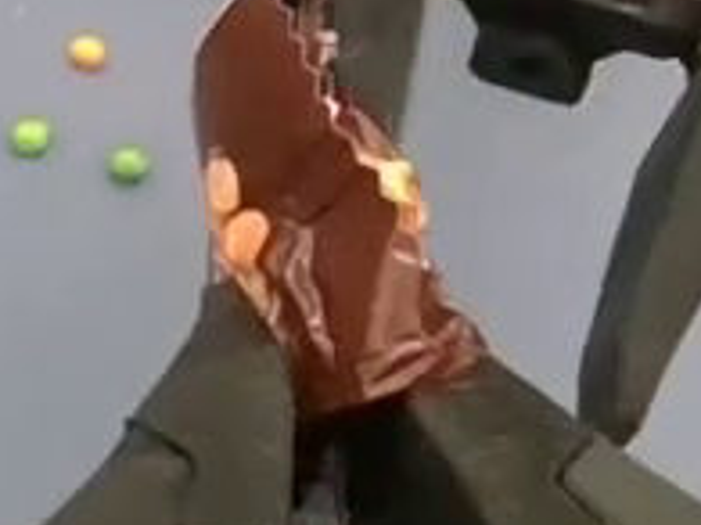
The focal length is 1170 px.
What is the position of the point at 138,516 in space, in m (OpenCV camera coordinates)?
(-0.012, 0.014, 0.065)

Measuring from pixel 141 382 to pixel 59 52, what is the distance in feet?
0.545

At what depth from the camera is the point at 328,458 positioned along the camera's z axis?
0.095m

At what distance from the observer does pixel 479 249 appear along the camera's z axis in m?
0.429

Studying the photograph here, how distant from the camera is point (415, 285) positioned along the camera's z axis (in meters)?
0.095

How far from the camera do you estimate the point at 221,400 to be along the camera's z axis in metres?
0.081

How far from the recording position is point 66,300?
14.25 inches

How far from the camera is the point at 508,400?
0.085m

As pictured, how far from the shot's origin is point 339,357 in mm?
91

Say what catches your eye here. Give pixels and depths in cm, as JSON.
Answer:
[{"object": "dark maroon shiny wrapped candy", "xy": [318, 246], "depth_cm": 9.7}]

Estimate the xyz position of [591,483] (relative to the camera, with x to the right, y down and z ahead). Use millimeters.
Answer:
(14, 13, 73)

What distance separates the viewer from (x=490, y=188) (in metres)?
0.457

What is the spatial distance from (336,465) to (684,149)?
8.3cm
